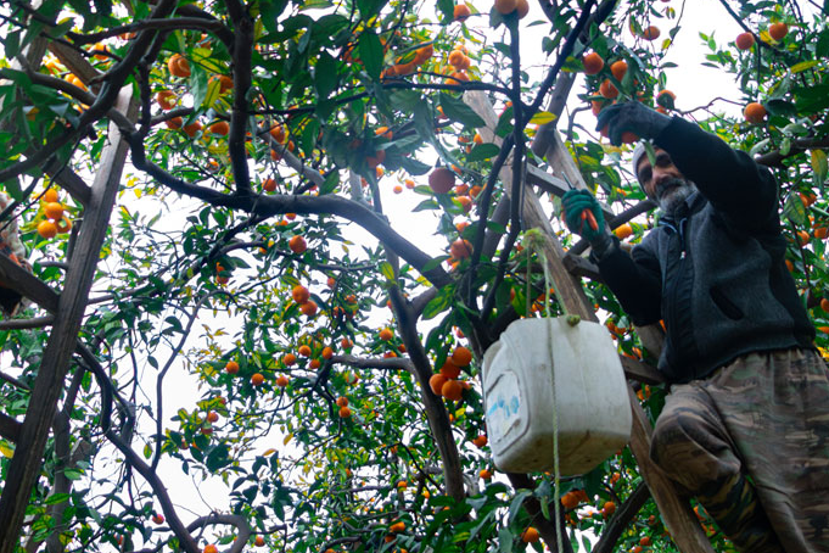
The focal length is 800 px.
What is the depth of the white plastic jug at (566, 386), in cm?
147.0
